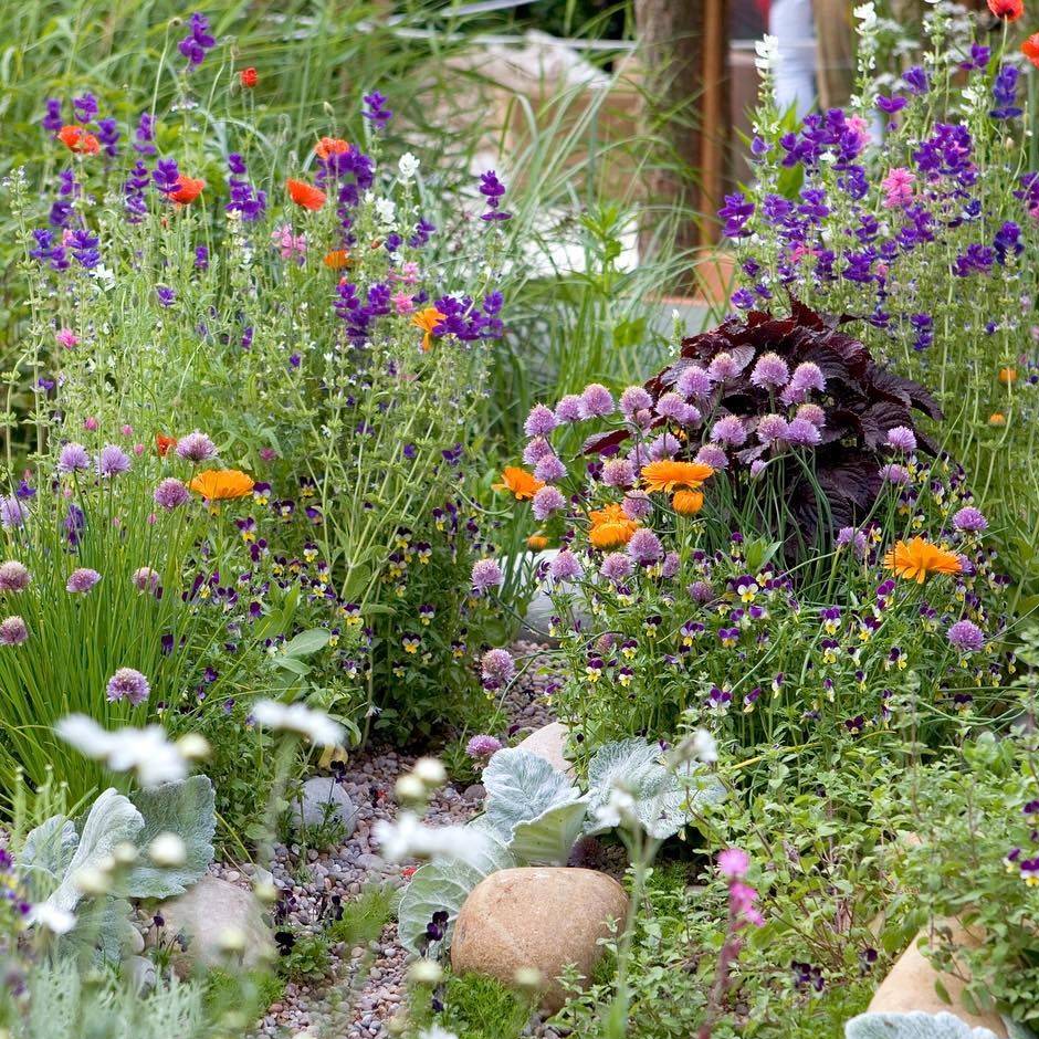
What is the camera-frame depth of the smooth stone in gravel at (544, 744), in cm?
787.9
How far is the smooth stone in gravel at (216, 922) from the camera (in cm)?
635.9
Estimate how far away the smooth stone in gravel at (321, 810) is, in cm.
766.8
